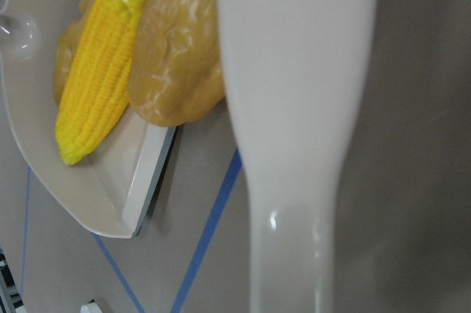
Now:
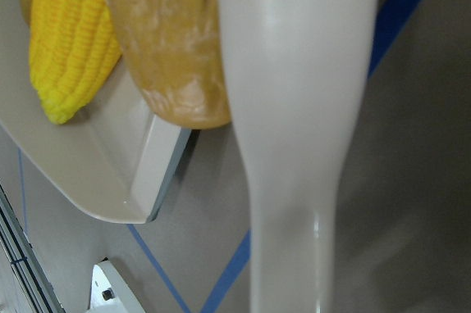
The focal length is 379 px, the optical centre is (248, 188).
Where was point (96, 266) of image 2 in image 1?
[84, 307]
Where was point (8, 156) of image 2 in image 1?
[15, 222]
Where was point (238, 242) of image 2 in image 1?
[189, 260]
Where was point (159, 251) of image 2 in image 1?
[135, 282]
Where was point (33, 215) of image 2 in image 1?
[30, 273]
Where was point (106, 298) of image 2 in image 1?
out of view
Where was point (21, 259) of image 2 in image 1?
out of view
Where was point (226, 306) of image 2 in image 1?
out of view
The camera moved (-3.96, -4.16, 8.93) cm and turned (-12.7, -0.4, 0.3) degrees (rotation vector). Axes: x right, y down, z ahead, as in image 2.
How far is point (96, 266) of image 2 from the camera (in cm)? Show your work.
Match in image 1: (84, 307)
Lens distortion: small
Corrected for the turn = (84, 307) rotated by (12.7, 0.4, -0.3) degrees = (94, 220)
Disparity in y = 220 - 266 = -46 px
Pixels from centre = 220 - 188 = 32 px
Depth = (focal length · move down - pixels from centre · move ahead) / disparity = (379 · (-4.16) - 32 · 8.93) / (-46) = (-1576.64 - 285.76) / (-46) = -1862.4 / (-46) = 40.5 cm
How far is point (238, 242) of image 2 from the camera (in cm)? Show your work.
Match in image 1: (189, 260)
Lens distortion: small
Corrected for the turn = (189, 260) rotated by (12.7, 0.4, -0.3) degrees = (193, 175)
Disparity in y = 175 - 242 = -67 px
Pixels from centre = 175 - 188 = -13 px
Depth = (focal length · move down - pixels from centre · move ahead) / disparity = (379 · (-4.16) - (-13) · 8.93) / (-67) = (-1576.64 - (-116.09)) / (-67) = -1460.55 / (-67) = 21.8 cm
